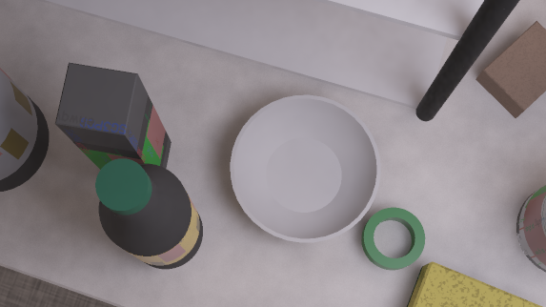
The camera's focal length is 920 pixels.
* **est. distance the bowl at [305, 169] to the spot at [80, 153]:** 18.6 cm
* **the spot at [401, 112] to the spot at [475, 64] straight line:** 7.5 cm
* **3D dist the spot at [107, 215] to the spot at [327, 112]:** 22.6 cm
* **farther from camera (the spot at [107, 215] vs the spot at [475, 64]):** The spot at [475, 64]
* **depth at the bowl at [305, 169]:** 75.1 cm
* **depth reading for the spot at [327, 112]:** 74.0 cm
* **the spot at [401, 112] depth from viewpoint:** 76.5 cm
